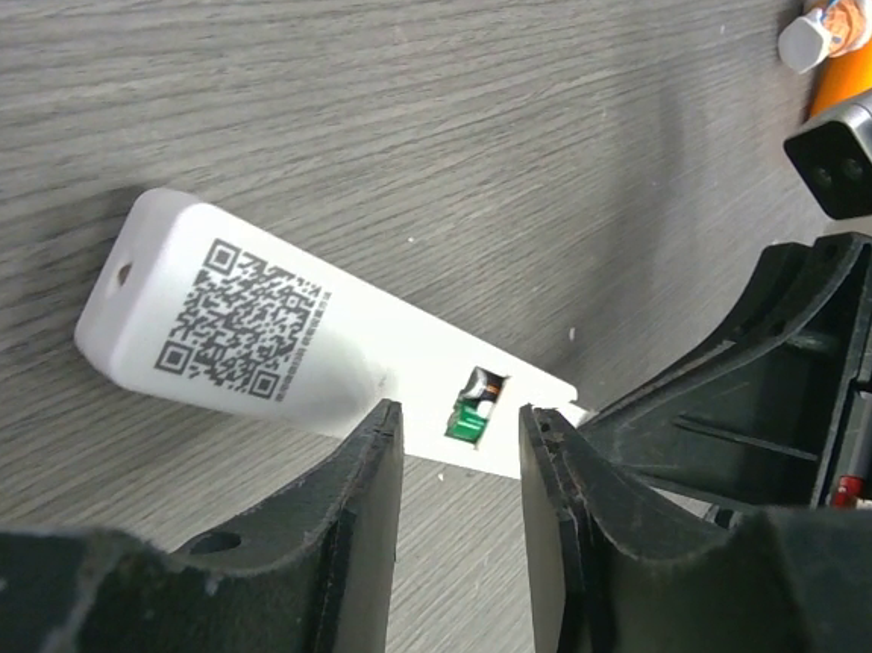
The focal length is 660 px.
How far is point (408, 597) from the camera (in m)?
0.212
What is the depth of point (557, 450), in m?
0.110
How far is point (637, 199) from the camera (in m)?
0.278
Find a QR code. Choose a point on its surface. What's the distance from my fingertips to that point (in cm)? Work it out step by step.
Where the fingertips would meet: at (469, 417), depth ~ 14.9 cm
QR code: at (240, 335), depth ~ 12.1 cm
Forward = object depth - fingertip depth = 12.1 - 14.9 = -2.8 cm
Right of the fingertips ~ -4.2 cm
Down from the fingertips ~ -1.8 cm
Distance = sqrt(forward**2 + right**2 + down**2) = sqrt((-2.8)**2 + (-4.2)**2 + (-1.8)**2) = 5.4 cm
